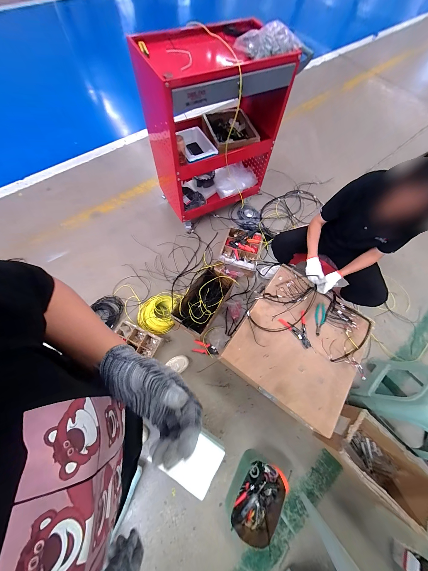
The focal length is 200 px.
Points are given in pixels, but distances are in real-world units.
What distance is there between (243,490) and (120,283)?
1.382 meters

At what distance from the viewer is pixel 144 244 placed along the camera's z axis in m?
1.564

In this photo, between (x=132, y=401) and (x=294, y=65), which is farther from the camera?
(x=294, y=65)

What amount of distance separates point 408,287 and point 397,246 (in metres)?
0.879

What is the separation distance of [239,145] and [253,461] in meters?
1.793

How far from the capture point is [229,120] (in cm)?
136.4

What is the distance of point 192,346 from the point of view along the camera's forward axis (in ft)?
4.254

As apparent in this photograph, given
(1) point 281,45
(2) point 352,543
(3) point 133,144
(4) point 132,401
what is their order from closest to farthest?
(4) point 132,401
(1) point 281,45
(2) point 352,543
(3) point 133,144

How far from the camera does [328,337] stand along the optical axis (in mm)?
1069

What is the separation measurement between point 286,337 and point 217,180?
49.73 inches

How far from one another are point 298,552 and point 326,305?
1.277 m

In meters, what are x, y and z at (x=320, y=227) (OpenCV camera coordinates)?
(0.568, -0.308, 1.092)

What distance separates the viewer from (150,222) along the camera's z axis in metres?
1.610

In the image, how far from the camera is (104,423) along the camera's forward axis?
0.732ft

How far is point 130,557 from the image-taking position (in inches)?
16.48

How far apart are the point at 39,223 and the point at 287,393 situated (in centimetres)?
199.6

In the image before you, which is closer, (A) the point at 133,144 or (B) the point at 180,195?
(B) the point at 180,195

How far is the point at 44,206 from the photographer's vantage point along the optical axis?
5.267 ft

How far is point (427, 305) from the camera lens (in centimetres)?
148.8

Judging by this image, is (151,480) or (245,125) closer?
(151,480)

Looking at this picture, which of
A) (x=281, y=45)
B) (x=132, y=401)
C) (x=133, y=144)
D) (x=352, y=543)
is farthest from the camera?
(x=133, y=144)

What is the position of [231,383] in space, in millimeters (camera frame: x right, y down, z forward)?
(106, 596, 1238)

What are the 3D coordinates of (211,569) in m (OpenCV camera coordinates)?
(-0.010, 1.288, 0.928)
